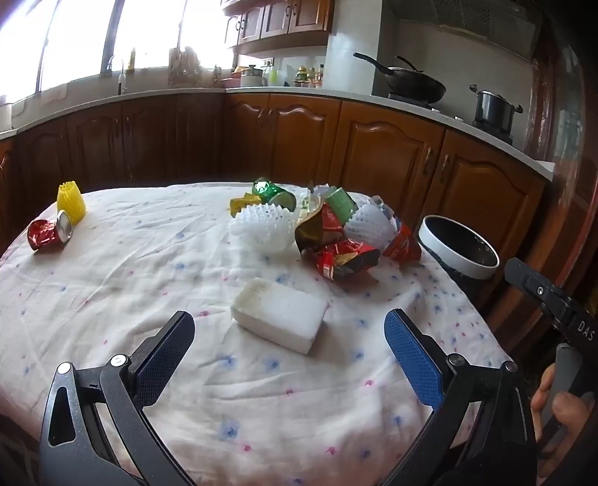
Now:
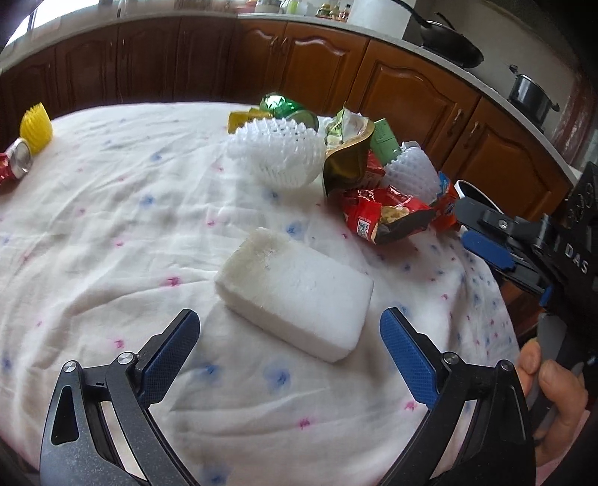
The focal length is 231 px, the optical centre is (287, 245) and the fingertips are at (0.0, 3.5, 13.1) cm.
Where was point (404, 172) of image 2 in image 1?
[359, 226]
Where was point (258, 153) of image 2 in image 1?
[251, 230]
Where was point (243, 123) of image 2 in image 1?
[240, 208]
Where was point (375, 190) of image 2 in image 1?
[338, 244]
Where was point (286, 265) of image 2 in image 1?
[271, 296]
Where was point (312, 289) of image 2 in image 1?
[286, 308]
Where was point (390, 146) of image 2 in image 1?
[347, 208]
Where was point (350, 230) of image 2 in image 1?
[320, 274]
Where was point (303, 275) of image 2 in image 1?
[281, 301]
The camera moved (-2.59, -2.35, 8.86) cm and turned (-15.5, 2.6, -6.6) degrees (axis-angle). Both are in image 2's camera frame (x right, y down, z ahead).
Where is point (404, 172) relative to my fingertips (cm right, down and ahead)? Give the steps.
Same point in image 1: (359, 226)
Lens distortion: too large to triangulate
Depth by eye ≈ 19.7 cm
Right of the camera ≈ 11.5 cm
Down from the camera ≈ -7.2 cm
From the fingertips = (right, down, depth) - fingertips = (11.5, -7.2, 19.7) - (0.0, 3.5, 13.1) = (11.5, -10.7, 6.6) cm
Would closing now pinch that exact spot? no
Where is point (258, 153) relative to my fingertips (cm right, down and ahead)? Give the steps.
Same point in image 1: (251, 230)
Lens distortion: too large to triangulate
Depth by eye ≈ 17.3 cm
Right of the camera ≈ -2.4 cm
Down from the camera ≈ -7.4 cm
From the fingertips = (right, down, depth) - fingertips = (-2.4, -7.4, 17.3) - (0.0, 3.5, 13.1) = (-2.4, -10.9, 4.2) cm
Would closing now pinch that exact spot? no
